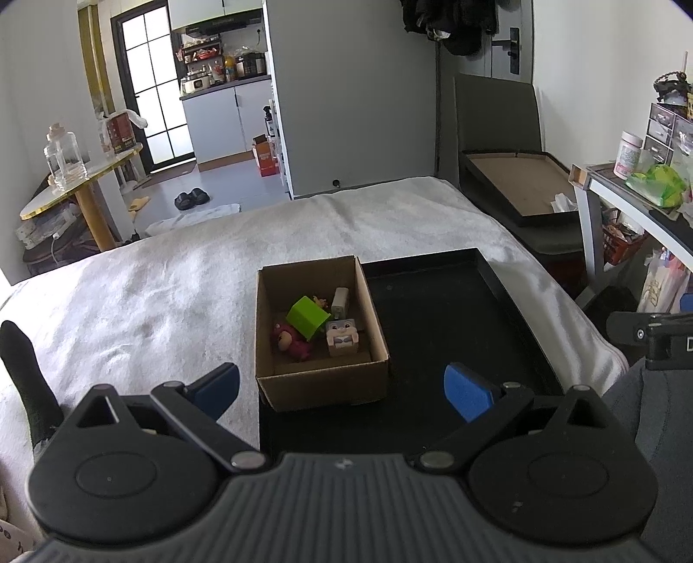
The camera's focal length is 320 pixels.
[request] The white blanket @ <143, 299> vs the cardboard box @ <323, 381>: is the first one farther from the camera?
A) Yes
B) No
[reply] A)
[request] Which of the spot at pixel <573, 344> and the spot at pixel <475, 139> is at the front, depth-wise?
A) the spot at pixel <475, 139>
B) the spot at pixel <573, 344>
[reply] B)
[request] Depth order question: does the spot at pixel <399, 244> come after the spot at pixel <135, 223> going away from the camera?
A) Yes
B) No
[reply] B)
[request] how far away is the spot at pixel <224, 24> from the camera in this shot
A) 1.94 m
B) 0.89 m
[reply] A)
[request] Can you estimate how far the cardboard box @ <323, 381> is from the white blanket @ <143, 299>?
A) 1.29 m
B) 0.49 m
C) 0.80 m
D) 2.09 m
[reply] B)
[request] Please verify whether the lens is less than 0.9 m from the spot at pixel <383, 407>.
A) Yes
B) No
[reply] A)
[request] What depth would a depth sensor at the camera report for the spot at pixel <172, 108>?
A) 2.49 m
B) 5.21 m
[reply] A)
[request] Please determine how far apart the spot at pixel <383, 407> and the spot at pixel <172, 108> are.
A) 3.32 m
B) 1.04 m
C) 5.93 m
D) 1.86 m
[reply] A)
